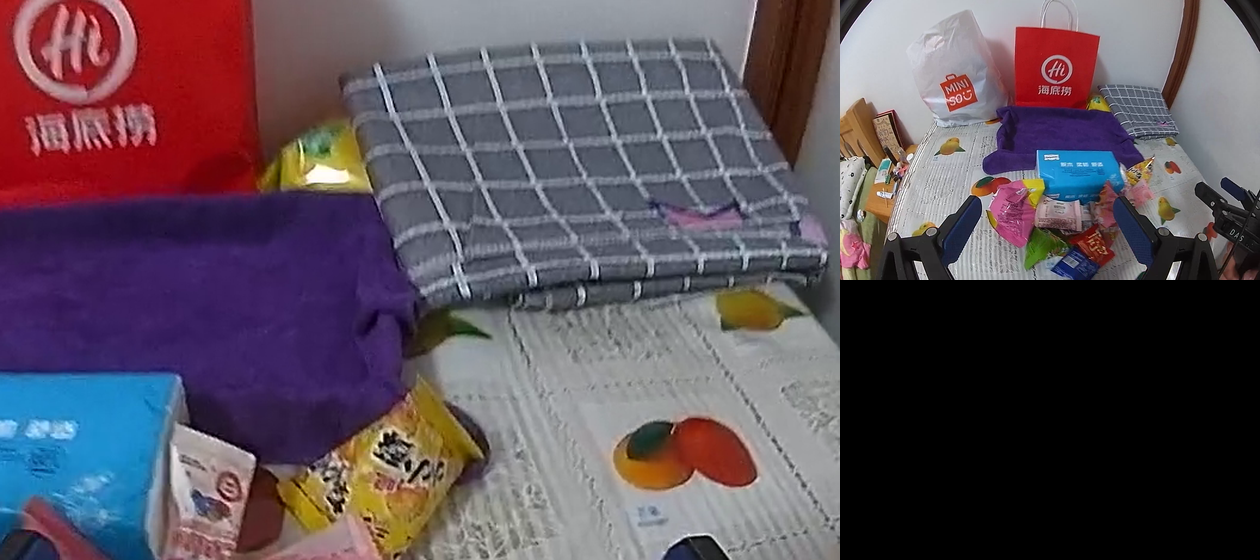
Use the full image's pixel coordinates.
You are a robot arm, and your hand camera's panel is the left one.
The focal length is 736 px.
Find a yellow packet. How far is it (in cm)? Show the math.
Pixel: (380, 475)
Opposite edges: (350, 440), (430, 522)
Size in the image = sqrt((430 - 350)^2 + (522 - 440)^2) = 115 px
True size: about 4.9 cm
Depth = focal length * true size / size in the image = 736 * 4.9 / 115 = 31.4 cm
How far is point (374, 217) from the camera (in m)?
0.477
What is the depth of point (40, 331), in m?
0.431
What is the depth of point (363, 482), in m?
0.298
